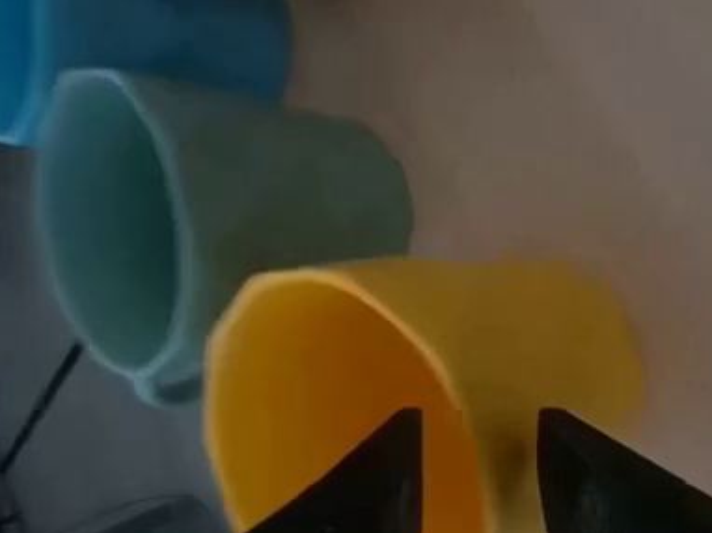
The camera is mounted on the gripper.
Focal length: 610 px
Would the dark green mug at [191, 215] survive a crop that discards everything to the right of the gripper? yes
Reading the picture upward from its lower edge, which comes last, the glossy orange-yellow round mug at [330, 375] or the dark green mug at [191, 215]? the dark green mug
Suppose something hits the dark green mug at [191, 215] on the side next to the glossy orange-yellow round mug at [330, 375]. Does the dark green mug at [191, 215] move left or right in the image? left
If pixels are streamed from the bottom row upward, does the dark green mug at [191, 215] arrive before the glossy orange-yellow round mug at [330, 375]? no
